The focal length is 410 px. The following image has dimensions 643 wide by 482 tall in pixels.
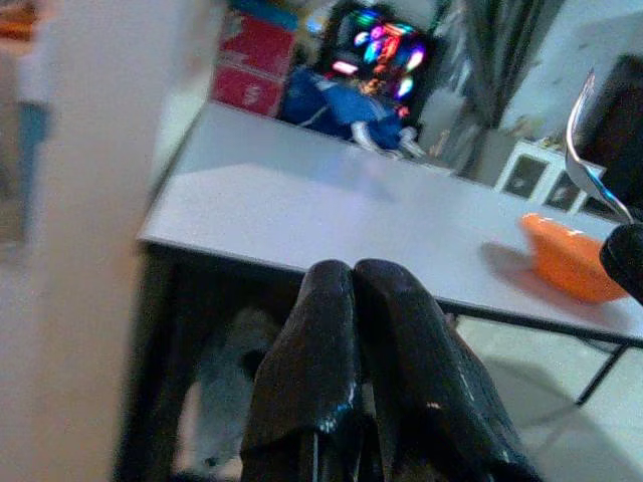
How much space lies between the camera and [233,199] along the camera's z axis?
1.351 ft

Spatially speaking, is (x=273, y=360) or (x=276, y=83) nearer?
(x=273, y=360)

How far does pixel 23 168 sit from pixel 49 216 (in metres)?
0.049

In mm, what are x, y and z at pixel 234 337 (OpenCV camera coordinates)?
(-192, 204, 860)

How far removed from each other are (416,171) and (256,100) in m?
0.389

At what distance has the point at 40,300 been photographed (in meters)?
0.423

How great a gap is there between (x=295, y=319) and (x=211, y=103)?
84.2 cm

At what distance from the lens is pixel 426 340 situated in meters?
0.065

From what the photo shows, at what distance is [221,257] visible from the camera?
31.0 cm

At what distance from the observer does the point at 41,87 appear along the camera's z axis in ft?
1.053

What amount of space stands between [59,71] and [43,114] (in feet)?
0.128

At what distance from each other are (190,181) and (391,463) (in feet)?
1.289

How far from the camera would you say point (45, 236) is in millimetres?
390

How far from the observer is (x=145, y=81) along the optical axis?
13.34 inches

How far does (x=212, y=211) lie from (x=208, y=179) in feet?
0.258

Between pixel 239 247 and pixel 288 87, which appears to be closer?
pixel 239 247

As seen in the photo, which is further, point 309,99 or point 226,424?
point 309,99

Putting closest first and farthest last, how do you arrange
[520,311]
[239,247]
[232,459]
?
[239,247] → [520,311] → [232,459]

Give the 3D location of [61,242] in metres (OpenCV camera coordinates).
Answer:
(-0.257, 0.002, 0.396)

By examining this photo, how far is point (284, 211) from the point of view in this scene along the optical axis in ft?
1.420

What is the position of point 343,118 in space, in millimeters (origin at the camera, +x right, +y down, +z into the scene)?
(42, -303, 1022)

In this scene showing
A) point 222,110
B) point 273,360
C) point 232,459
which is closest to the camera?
point 273,360

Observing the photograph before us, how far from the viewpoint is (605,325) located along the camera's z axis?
0.444 meters
